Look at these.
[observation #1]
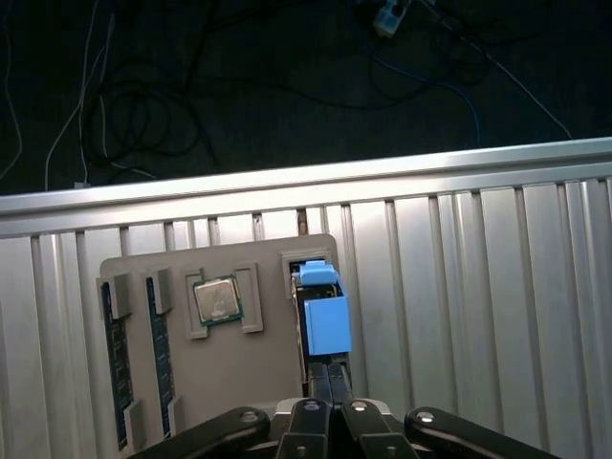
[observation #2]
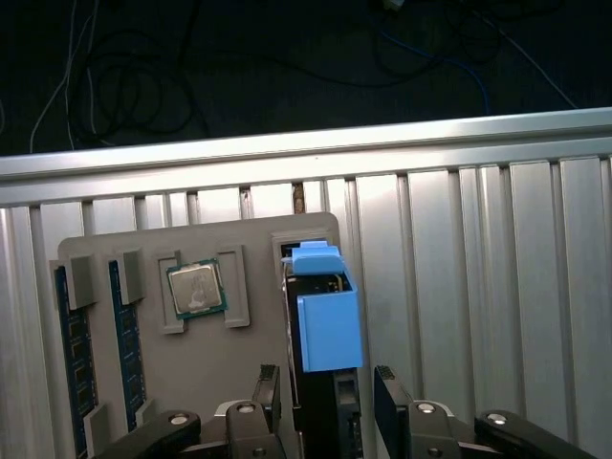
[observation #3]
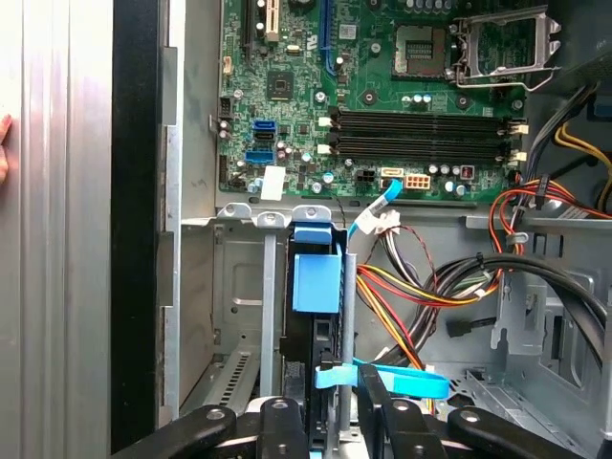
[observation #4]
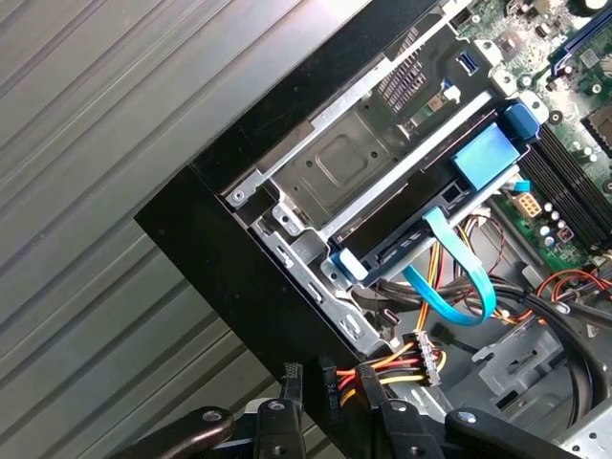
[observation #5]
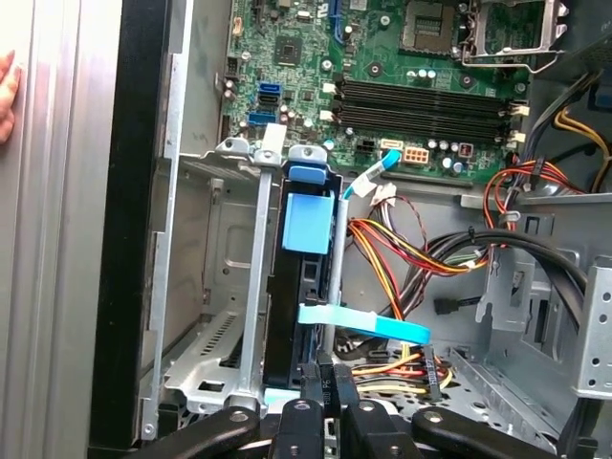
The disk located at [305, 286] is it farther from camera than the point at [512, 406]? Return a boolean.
False

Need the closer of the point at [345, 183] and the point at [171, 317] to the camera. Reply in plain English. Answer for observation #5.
The point at [171, 317], it seems.

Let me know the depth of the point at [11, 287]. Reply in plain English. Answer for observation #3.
Estimated at 334 millimetres.

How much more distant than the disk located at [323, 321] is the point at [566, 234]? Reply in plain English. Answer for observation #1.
Looks like 164 millimetres.

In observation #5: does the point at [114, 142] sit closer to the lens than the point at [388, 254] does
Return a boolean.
True

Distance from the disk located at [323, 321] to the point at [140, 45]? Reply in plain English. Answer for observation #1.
About 1283 millimetres apart.

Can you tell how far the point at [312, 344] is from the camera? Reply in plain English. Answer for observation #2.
126 millimetres from the camera.

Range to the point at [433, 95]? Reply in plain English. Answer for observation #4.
236 millimetres from the camera.

